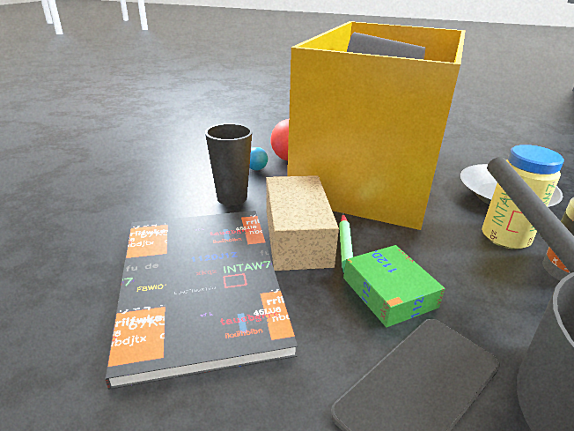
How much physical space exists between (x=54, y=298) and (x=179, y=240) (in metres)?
0.146

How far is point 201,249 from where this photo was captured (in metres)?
0.490

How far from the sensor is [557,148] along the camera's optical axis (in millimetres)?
835

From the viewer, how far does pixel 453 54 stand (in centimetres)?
70.5

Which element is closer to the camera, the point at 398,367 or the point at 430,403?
the point at 430,403

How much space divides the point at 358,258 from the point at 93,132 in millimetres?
648

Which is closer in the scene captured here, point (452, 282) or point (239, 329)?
point (239, 329)

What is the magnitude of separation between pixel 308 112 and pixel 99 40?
5.101 feet

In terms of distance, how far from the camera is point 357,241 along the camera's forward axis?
21.15 inches

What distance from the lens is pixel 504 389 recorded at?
0.356 m

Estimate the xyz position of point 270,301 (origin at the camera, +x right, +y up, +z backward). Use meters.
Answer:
(-0.017, -0.088, -0.419)

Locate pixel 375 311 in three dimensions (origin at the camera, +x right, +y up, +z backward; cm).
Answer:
(9.2, -10.0, -42.4)

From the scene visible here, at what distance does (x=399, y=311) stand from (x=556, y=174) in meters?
0.261

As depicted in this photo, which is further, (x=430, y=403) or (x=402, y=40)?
(x=402, y=40)

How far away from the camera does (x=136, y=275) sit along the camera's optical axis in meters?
0.448

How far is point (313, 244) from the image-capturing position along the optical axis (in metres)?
0.468

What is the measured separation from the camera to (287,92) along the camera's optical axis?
112.9 centimetres

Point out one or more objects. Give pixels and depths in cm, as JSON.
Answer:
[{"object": "jar", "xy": [502, 210], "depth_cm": 51.3}, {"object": "marker", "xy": [345, 241], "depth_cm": 51.5}, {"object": "book", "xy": [196, 300], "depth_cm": 41.7}, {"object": "phone", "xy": [415, 397], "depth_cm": 33.7}]
